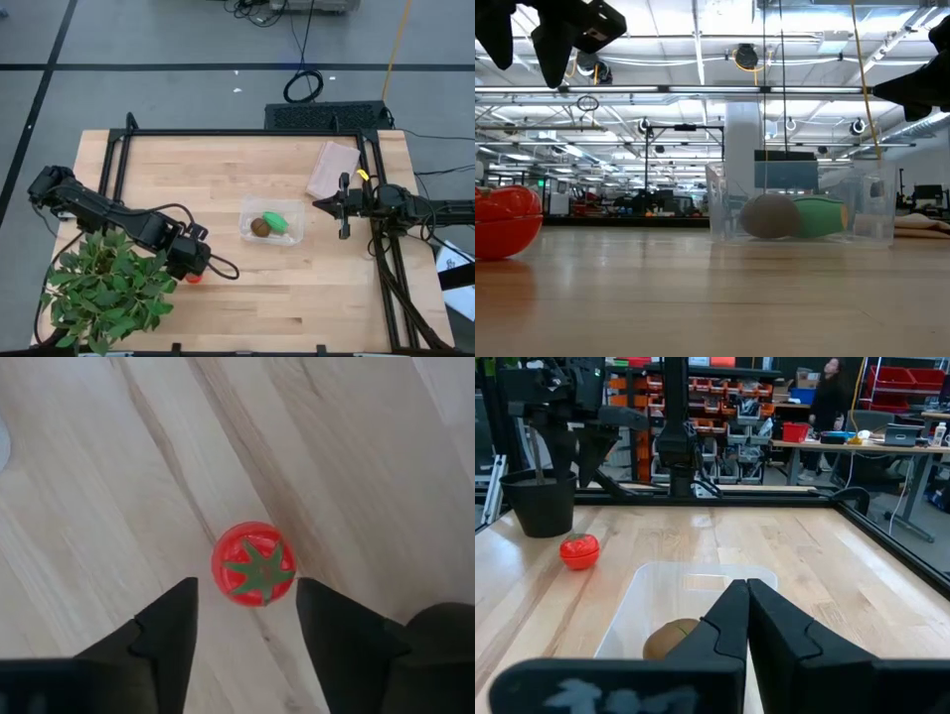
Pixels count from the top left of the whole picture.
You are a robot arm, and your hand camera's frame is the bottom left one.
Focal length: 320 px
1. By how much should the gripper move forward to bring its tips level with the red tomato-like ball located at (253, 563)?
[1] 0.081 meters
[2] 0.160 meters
1
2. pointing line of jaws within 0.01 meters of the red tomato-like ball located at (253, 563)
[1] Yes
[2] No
2
